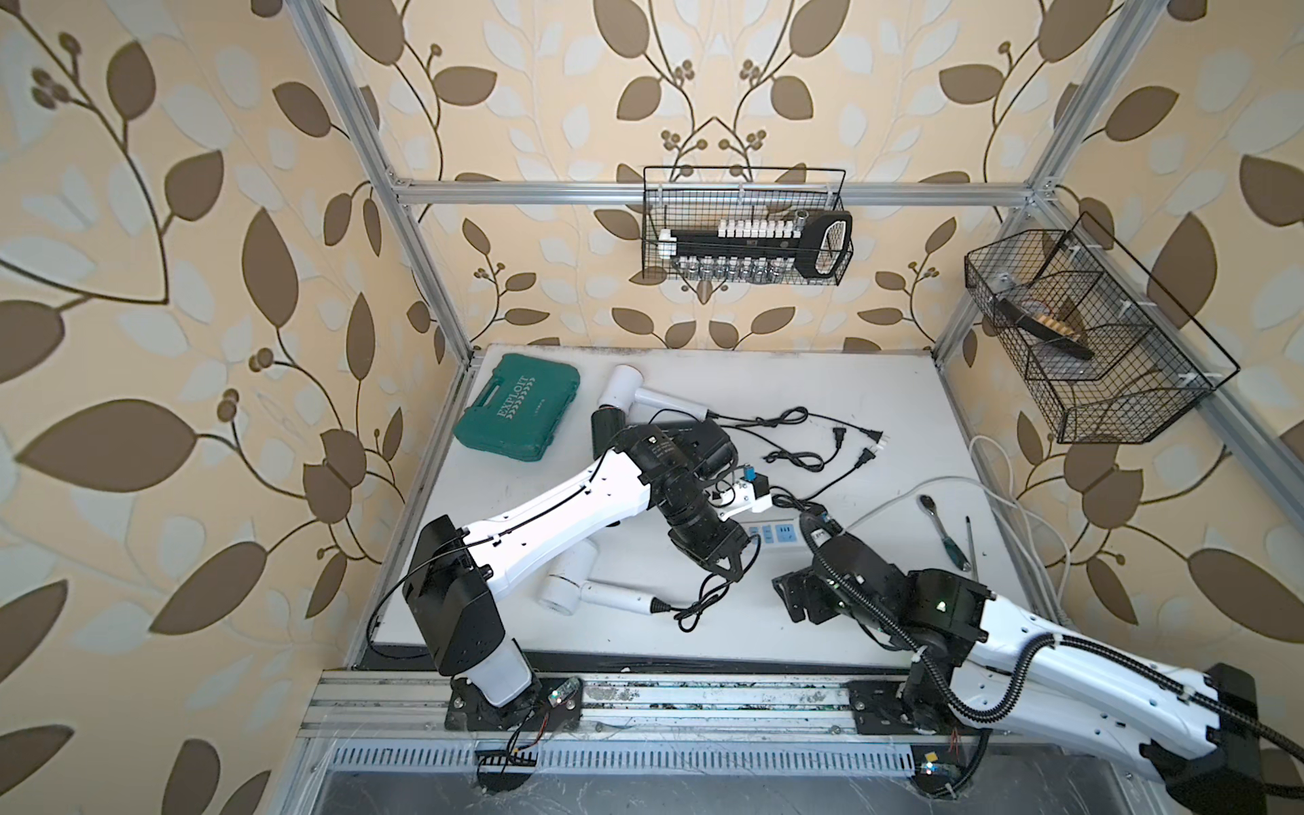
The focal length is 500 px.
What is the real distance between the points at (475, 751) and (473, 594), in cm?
47.7
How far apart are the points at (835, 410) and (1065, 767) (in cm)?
67.1
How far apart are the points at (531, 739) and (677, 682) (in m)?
0.226
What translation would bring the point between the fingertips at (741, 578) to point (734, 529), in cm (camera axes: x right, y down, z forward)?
-1.8, -8.6, -6.9
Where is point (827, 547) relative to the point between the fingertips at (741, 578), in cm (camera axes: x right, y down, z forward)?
9.2, -6.9, -8.7
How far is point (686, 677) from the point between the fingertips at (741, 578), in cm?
21.8
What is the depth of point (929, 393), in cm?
115.9
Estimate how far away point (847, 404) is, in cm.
113.0
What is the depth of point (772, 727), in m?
0.741
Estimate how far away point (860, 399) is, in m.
1.139
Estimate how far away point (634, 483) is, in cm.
51.1
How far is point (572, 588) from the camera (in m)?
0.819
